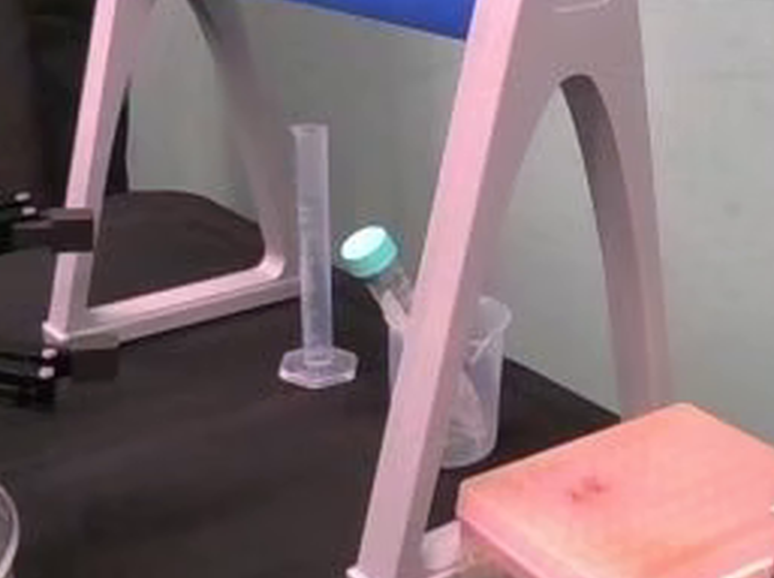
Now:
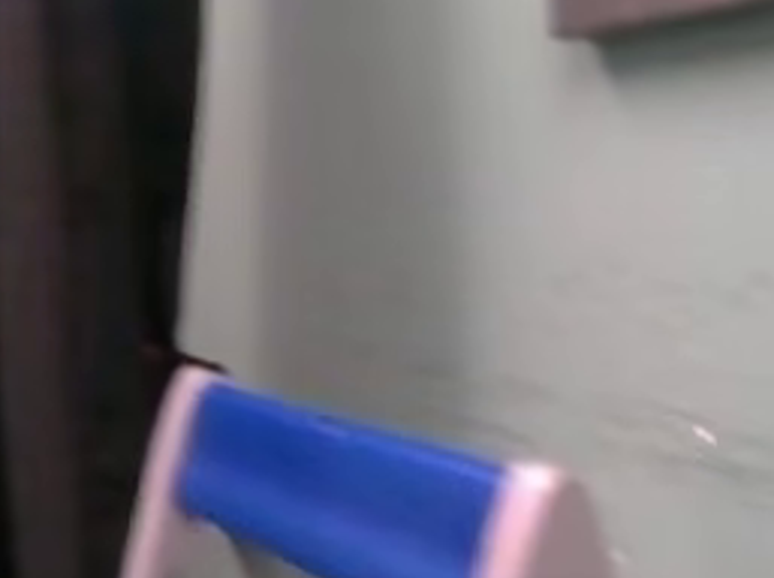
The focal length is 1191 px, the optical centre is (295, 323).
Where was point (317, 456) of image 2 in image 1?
out of view
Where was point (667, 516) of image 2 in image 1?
[644, 13]
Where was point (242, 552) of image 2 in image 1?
[209, 26]
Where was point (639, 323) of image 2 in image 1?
out of view
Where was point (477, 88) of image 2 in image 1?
out of view
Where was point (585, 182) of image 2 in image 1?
out of view
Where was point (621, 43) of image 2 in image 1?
out of view
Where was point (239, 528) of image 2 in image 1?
out of view
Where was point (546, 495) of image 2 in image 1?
out of view
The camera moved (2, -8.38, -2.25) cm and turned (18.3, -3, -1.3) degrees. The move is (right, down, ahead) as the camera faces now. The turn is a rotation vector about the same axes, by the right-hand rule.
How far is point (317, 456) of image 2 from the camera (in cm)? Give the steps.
Same point in image 1: out of view, so can't triangulate
Depth by eye ≈ 54.3 cm
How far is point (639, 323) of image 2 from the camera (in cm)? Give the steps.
Same point in image 1: out of view, so can't triangulate
Depth by eye ≈ 88.3 cm
